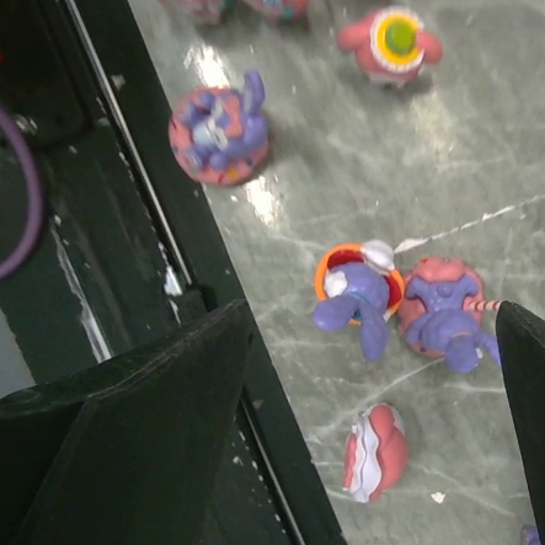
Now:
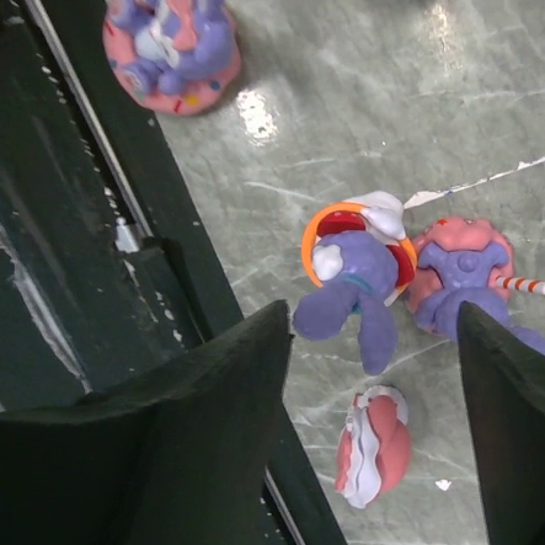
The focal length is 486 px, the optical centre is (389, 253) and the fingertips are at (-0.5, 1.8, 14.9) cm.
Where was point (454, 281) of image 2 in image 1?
[435, 305]
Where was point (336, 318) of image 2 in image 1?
[342, 316]
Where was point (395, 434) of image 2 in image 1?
[392, 435]
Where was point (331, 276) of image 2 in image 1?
[338, 293]
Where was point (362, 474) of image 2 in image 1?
[365, 467]
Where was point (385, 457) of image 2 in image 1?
[384, 454]
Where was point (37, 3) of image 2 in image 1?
[117, 110]
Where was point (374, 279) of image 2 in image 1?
[371, 296]
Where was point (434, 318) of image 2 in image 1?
[420, 334]
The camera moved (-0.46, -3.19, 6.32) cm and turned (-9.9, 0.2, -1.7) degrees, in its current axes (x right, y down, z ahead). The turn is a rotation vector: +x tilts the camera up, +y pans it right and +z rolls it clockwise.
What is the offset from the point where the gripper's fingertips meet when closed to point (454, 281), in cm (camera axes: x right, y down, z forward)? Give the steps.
Match in image 1: (435, 305)
Lens distortion: small
Corrected for the turn = (435, 305) rotated by (9.9, -0.2, 1.7) degrees = (433, 222)
Disparity in y = 222 − 281 = -59 px
Pixels from centre = 222 − 253 = -31 px
Depth = (focal length × move down − pixels from centre × move ahead) / disparity = (486 × (-3.19) − (-31) × 6.32) / (-59) = (-1550.34 − (-195.92)) / (-59) = -1354.42 / (-59) = 23.0 cm
Right of the camera = (x − centre x) × depth / focal length = (454 − 389) × 23.0 / 486 = 3.1 cm
Down from the camera = (y − centre y) × depth / focal length = (281 − 253) × 23.0 / 486 = 1.3 cm
From the fingertips = (right, down, depth) − fingertips = (3.1, 1.3, 23.0) − (-0.5, 1.8, 14.9) = (3.6, -0.5, 8.1) cm
Between the fingers? no
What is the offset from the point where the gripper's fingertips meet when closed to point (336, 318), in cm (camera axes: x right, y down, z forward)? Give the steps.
Match in image 1: (342, 316)
Lens distortion: small
Corrected for the turn = (342, 316) rotated by (9.9, -0.2, 1.7) degrees = (340, 230)
Disparity in y = 230 − 318 = -88 px
Pixels from centre = 230 − 253 = -23 px
Depth = (focal length × move down − pixels from centre × move ahead) / disparity = (486 × (-3.19) − (-23) × 6.32) / (-88) = (-1550.34 − (-145.36)) / (-88) = -1404.98 / (-88) = 16.0 cm
Right of the camera = (x − centre x) × depth / focal length = (336 − 389) × 16.0 / 486 = -1.7 cm
Down from the camera = (y − centre y) × depth / focal length = (318 − 253) × 16.0 / 486 = 2.1 cm
From the fingertips = (right, down, depth) − fingertips = (-1.7, 2.1, 16.0) − (-0.5, 1.8, 14.9) = (-1.2, 0.3, 1.1) cm
Between the fingers? yes
